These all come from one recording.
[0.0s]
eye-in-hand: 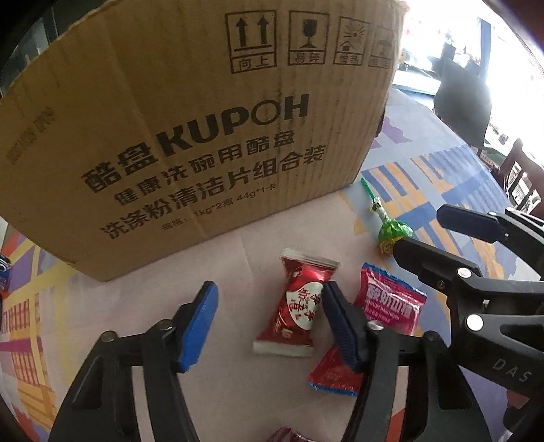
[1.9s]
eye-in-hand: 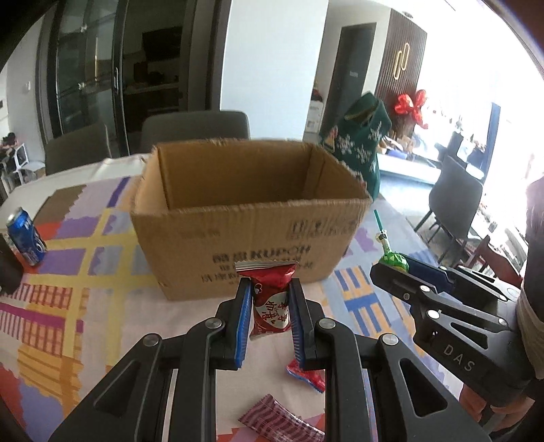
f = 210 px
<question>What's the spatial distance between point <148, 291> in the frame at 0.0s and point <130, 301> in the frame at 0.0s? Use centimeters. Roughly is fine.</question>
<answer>2</answer>
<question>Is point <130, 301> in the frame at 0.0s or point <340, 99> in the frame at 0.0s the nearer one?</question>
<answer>point <340, 99> in the frame at 0.0s</answer>
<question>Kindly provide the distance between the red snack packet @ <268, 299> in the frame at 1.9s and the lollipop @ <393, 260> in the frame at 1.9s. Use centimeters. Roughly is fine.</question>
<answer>10</answer>
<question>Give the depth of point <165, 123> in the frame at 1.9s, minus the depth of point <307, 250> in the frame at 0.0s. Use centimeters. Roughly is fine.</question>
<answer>40</answer>
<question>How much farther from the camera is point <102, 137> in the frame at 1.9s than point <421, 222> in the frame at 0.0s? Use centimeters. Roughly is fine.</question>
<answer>39</answer>
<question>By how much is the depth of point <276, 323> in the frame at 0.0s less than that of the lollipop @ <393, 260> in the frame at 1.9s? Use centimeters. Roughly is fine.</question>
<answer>3</answer>
